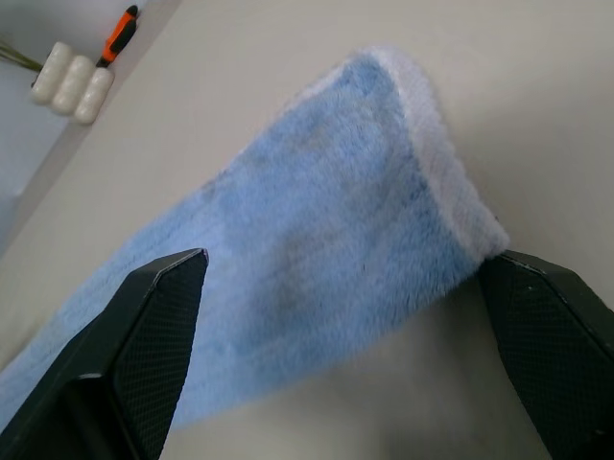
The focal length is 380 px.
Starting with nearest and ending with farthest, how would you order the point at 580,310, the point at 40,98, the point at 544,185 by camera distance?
the point at 580,310 < the point at 544,185 < the point at 40,98

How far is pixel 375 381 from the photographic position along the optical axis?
10.2cm

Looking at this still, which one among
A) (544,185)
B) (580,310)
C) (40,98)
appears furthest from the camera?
(40,98)

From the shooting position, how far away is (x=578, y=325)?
0.202ft

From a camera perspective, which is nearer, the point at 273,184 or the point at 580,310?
the point at 580,310

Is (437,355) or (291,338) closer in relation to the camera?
(437,355)

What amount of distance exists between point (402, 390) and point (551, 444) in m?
0.03

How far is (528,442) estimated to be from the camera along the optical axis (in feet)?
0.26

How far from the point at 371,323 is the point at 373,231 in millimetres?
26

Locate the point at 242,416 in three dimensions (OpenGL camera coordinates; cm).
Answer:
(-2.2, -6.8, -13.6)

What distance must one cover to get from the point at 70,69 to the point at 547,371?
643 millimetres

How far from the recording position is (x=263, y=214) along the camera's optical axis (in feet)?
0.51

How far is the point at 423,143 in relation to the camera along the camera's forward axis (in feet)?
0.34

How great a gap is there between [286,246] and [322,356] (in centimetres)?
4.1

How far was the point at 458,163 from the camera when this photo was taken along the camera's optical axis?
96 millimetres

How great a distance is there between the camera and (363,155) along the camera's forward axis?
0.12 metres

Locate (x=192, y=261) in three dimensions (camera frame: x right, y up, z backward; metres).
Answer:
(-0.028, -0.008, -0.093)

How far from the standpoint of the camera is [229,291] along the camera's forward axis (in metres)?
0.15

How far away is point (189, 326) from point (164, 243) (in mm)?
134

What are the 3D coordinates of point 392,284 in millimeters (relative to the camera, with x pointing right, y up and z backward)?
(23, -14, -97)

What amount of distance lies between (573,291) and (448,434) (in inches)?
1.73

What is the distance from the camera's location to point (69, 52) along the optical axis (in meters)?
0.53

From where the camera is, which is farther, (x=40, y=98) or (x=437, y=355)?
(x=40, y=98)
